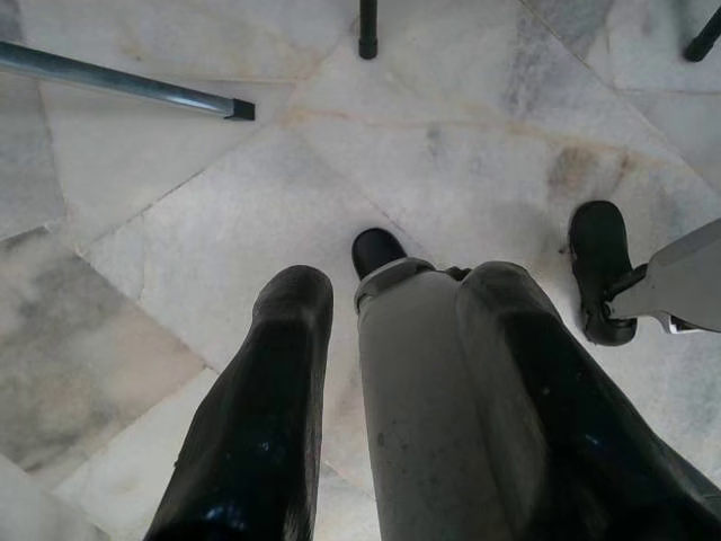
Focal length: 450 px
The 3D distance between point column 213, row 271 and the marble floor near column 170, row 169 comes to 5.6 inches.
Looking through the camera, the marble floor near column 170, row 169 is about 23.1 inches away.
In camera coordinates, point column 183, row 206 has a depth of 23.3 inches.
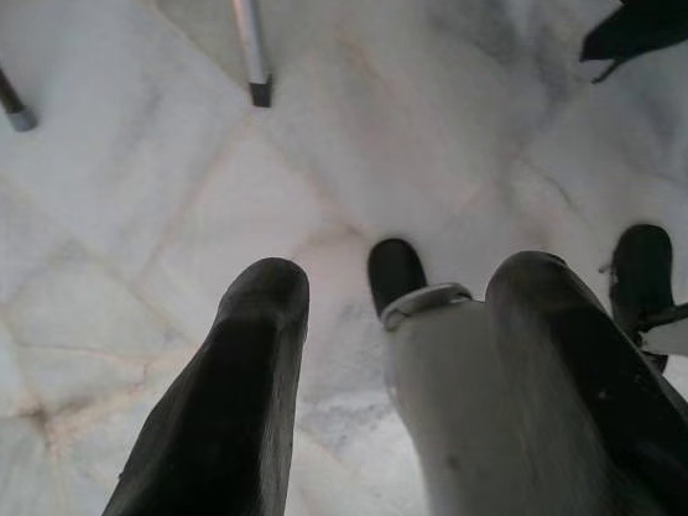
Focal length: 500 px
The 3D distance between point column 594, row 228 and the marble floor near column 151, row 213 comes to 21.3 inches.
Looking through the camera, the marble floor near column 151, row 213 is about 24.5 inches away.
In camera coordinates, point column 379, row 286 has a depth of 23.2 inches.
